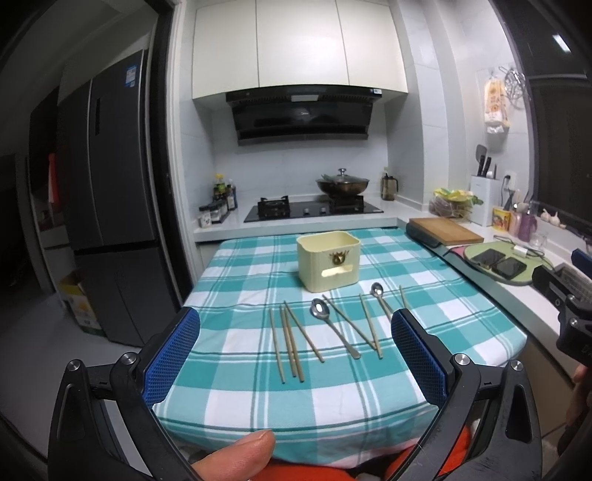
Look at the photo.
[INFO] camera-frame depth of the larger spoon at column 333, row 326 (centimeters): 47.7
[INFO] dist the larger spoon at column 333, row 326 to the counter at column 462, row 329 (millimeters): 311
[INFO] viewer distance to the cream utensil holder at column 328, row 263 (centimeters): 59.2
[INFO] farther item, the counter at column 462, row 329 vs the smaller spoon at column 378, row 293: smaller spoon
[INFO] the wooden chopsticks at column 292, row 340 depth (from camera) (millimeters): 448
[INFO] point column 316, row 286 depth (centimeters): 60.9
